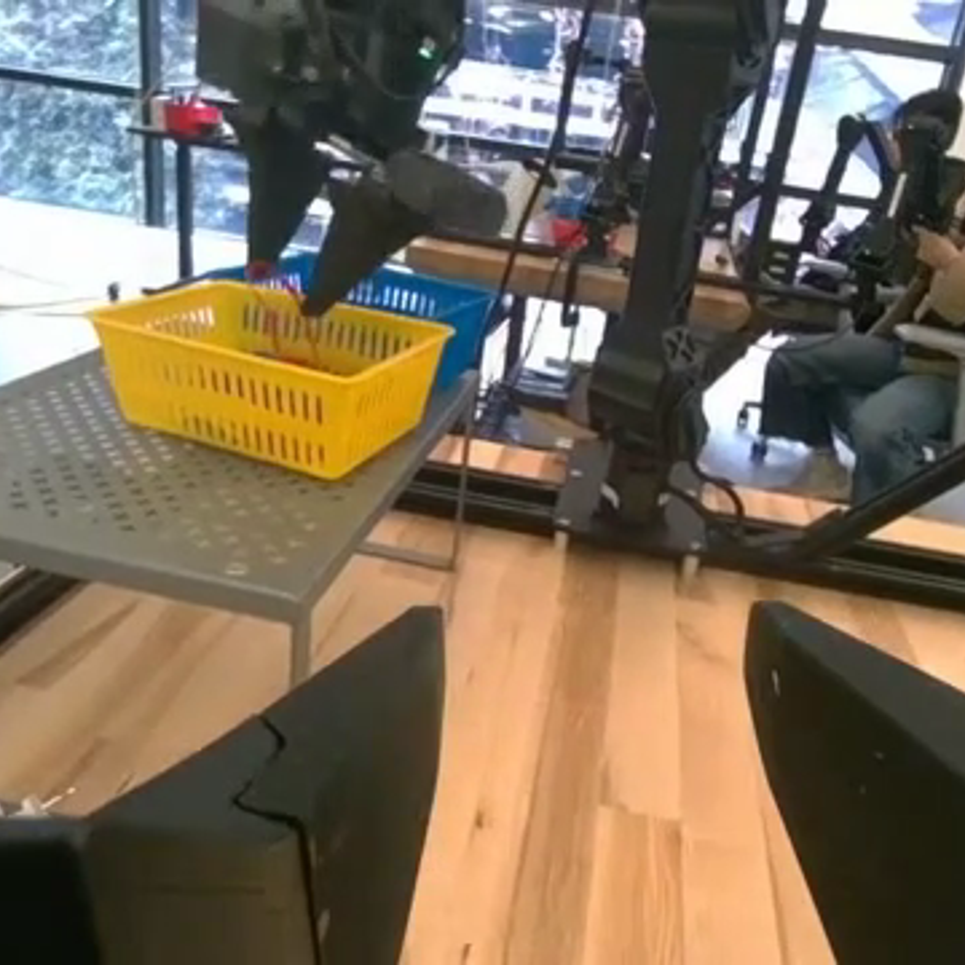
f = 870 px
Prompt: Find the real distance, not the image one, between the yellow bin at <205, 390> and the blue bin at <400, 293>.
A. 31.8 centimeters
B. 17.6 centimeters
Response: B

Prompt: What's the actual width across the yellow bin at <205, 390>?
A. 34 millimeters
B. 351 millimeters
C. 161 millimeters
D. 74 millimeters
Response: C

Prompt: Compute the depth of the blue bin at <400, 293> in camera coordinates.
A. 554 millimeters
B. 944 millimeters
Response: A

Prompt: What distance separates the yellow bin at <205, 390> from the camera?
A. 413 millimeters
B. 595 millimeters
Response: A

